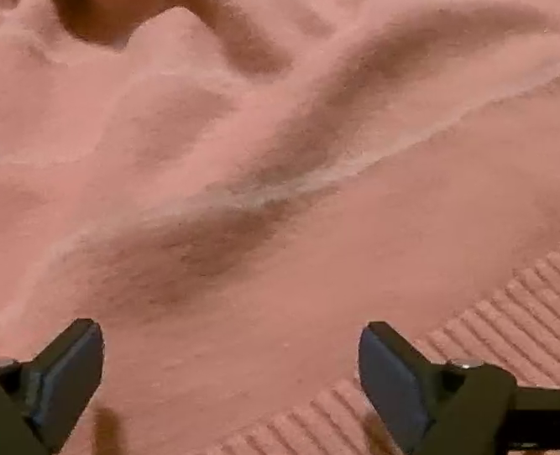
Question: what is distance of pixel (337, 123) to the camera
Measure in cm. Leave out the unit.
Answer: 25.6

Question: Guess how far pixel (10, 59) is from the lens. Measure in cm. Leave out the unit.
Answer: 29.2

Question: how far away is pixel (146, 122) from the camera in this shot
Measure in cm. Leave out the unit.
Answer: 25.2

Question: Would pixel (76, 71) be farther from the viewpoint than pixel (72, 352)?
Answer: Yes

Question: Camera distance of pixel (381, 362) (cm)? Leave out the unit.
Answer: 12.6

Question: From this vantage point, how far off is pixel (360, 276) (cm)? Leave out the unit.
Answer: 20.0

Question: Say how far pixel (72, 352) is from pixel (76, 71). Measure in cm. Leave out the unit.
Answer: 22.2

